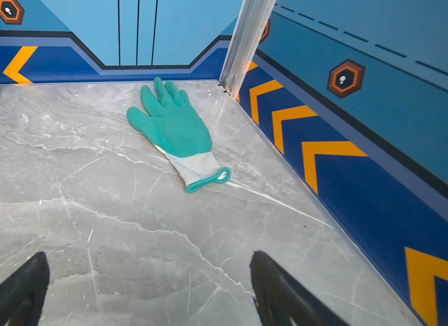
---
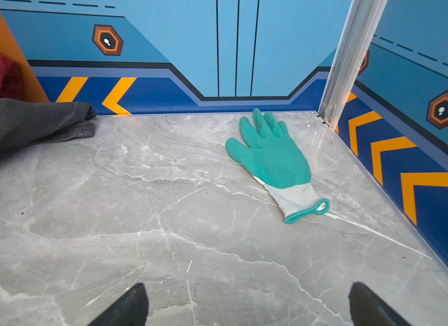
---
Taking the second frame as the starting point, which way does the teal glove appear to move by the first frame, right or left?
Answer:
Left
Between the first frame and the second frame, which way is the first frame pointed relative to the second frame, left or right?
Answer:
Right
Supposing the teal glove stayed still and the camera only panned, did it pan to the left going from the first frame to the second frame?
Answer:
Yes
